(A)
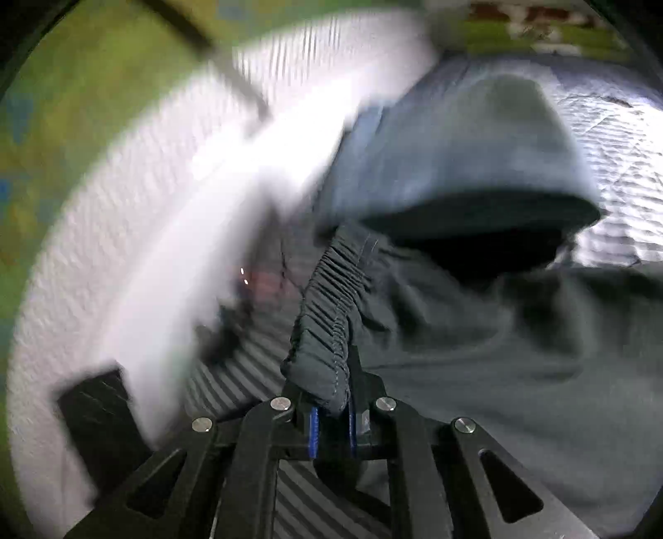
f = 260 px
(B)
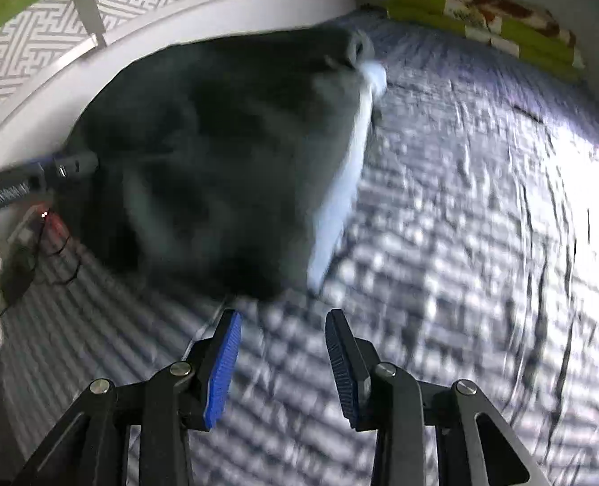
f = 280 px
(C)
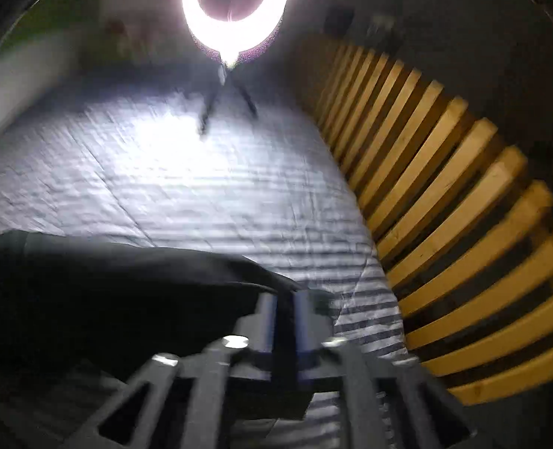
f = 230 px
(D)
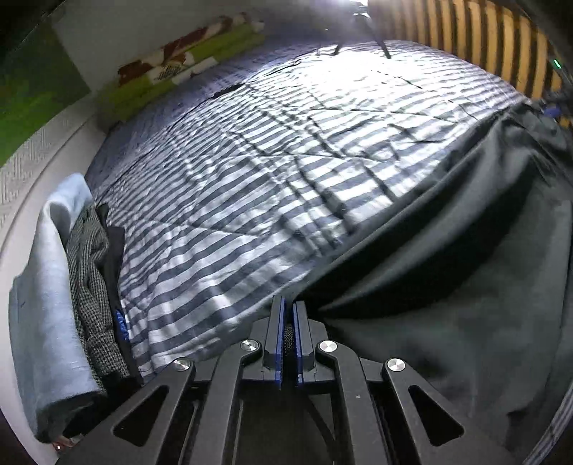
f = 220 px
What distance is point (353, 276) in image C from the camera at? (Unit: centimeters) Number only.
31
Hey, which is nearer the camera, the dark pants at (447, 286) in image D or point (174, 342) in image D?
dark pants at (447, 286) in image D
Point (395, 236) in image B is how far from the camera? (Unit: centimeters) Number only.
25
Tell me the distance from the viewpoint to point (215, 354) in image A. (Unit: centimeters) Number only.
42
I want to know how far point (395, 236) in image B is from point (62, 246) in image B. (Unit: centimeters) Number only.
47
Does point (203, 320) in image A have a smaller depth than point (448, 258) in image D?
no
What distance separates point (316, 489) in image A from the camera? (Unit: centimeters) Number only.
19
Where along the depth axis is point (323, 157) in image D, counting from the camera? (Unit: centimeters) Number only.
22
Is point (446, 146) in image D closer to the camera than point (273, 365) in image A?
yes
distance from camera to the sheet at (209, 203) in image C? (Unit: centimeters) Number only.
33
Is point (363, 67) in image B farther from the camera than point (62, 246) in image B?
no
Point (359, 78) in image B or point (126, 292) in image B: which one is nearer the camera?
point (359, 78) in image B
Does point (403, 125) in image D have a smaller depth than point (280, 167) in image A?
yes
